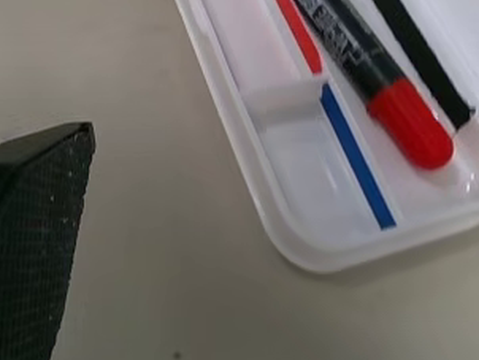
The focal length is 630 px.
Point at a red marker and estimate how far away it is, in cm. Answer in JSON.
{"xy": [395, 103], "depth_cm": 24.5}
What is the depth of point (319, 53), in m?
0.270
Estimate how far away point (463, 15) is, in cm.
27.6
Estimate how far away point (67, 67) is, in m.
0.239
